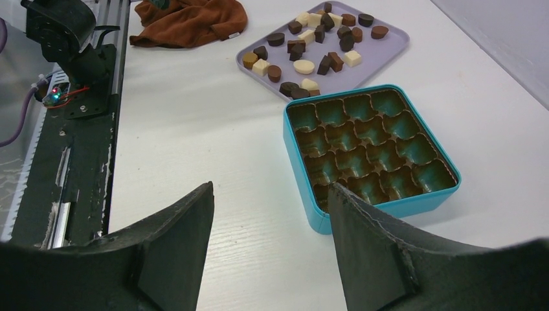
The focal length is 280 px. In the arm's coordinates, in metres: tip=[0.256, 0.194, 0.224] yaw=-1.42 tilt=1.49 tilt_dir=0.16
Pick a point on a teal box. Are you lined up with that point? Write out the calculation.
Teal box: at (362, 145)
Spot straight below the gripper: (272, 274)
Error right in the image ≈ 0.119 m
Error up in the image ≈ 0.152 m
Image right, in the arm's axes = (cos(yaw), sin(yaw)) = (cos(-1.42), sin(-1.42)) = (0.150, -0.989)
Image up, in the arm's axes = (-sin(yaw), cos(yaw)) = (0.989, 0.150)
Move = error right * image right + error up * image up = 0.119 * (0.150, -0.989) + 0.152 * (0.989, 0.150) = (0.168, -0.095) m
New position = tip + move = (0.256, 0.194) + (0.168, -0.095) = (0.424, 0.099) m
Distance to move = sqrt(0.168^2 + (-0.095)^2) = 0.193 m
Lined up (within 0.02 m)? 0.193 >= 0.02, so no
